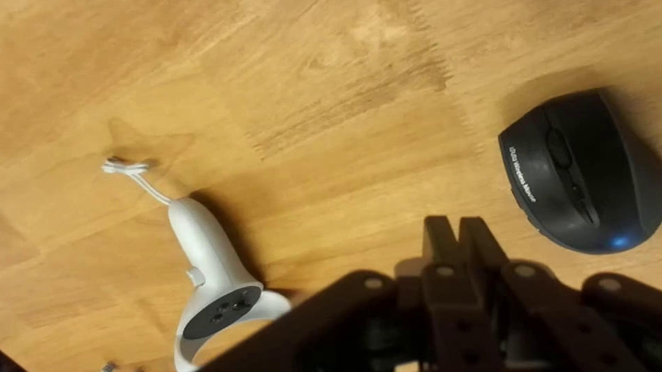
distance the mouse at column 589, row 174 and the white controller at column 211, row 252
I need it in millimeters. Roughly is fine. Return JSON.
Answer: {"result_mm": 247}
distance the desk at column 329, row 67 and the point at column 522, row 241
I need it in millimeters. Roughly is fine. Return JSON.
Answer: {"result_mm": 160}
distance the point at column 209, row 223 and the point at column 393, row 333
I need it in millimeters. Roughly is fine. Return JSON.
Answer: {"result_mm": 261}
distance the point at column 42, row 247 and the point at column 641, row 103
I need it in millimeters. Roughly is fine. Return JSON.
Answer: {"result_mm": 484}
